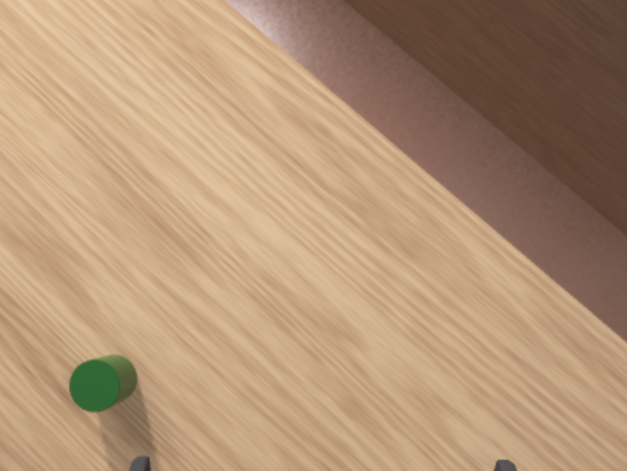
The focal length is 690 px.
From the camera, how far is the cylinder at (102, 382) in centimetres? Answer in JSON.

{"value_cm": 35.7}

distance camera the surface at (50, 10)
Answer in centimetres. Answer in JSON.

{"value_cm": 41.1}

From the camera, how far is the surface at (582, 350) in centimetres? Answer in JSON.

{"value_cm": 38.4}

Tell me: the surface at (383, 67) or the surface at (112, 128), which is nearer the camera? Answer in JSON.

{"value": "surface at (112, 128)"}

please estimate depth for the surface at (45, 152)
Answer in centimetres. Answer in JSON.

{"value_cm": 40.4}

Find the distance between the surface at (267, 316) and the camera. Answer in centimetres. Answer in JSON.

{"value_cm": 39.1}

